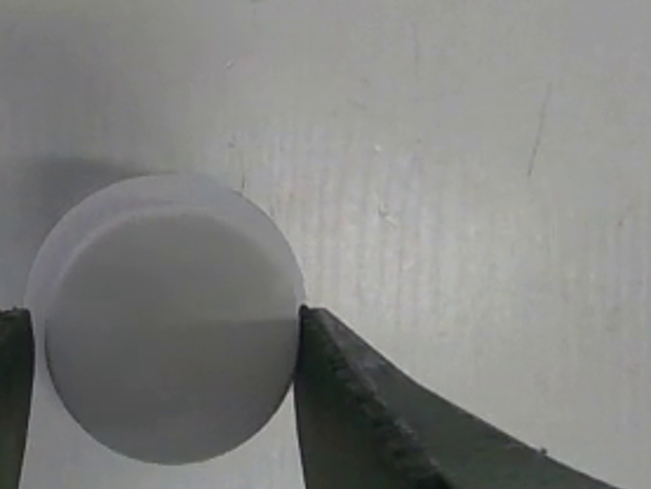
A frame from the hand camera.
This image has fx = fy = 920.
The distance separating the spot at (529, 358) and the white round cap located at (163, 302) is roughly 12.9 centimetres.
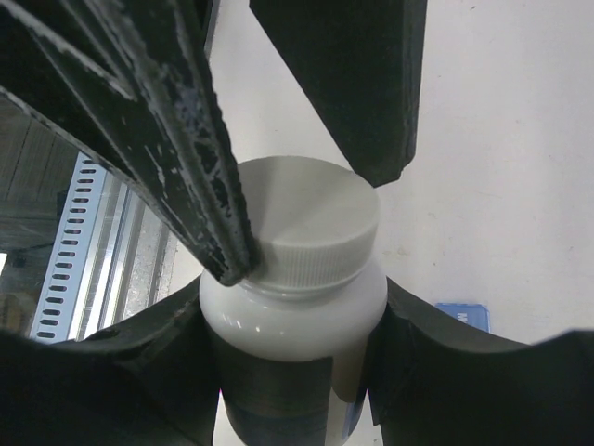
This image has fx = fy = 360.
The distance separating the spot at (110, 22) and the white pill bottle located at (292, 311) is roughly 6.3 centimetres.
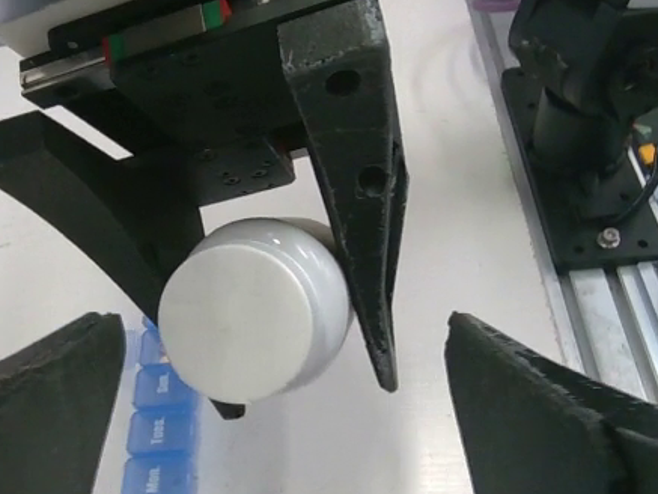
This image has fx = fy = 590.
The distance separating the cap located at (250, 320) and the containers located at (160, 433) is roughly 23.6 centimetres.
